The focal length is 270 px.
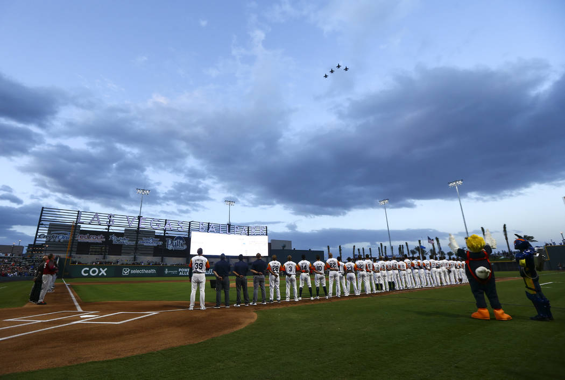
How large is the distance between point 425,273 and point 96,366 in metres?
21.5

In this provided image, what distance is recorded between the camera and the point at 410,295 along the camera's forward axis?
1315 centimetres

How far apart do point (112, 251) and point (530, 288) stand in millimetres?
66544

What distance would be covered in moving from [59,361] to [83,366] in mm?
630

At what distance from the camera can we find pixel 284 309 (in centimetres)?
970

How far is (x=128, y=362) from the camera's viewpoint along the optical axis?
166 inches

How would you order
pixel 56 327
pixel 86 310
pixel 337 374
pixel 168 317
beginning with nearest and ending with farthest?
1. pixel 337 374
2. pixel 56 327
3. pixel 168 317
4. pixel 86 310

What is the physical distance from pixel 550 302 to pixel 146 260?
6300 centimetres

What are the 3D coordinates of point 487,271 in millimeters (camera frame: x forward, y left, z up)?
(7004, -5332, -2125)

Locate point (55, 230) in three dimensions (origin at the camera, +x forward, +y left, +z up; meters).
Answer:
(50.69, 42.74, -7.69)

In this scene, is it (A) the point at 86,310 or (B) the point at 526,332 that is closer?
(B) the point at 526,332

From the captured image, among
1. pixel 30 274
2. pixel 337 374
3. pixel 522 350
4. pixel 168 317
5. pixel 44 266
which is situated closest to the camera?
pixel 337 374

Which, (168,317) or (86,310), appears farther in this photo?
(86,310)

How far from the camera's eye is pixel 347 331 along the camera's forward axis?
19.2ft

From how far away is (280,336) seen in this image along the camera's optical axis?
5.61 metres

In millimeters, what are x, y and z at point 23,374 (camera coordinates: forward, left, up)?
(3768, 3620, -2586)

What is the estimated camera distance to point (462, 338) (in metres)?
5.07

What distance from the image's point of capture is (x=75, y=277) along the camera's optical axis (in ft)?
113

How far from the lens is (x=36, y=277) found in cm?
1238

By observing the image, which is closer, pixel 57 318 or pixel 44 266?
pixel 57 318

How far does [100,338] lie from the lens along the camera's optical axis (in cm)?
579

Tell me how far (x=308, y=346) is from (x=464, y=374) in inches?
93.5

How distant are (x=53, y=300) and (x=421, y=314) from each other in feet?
54.5
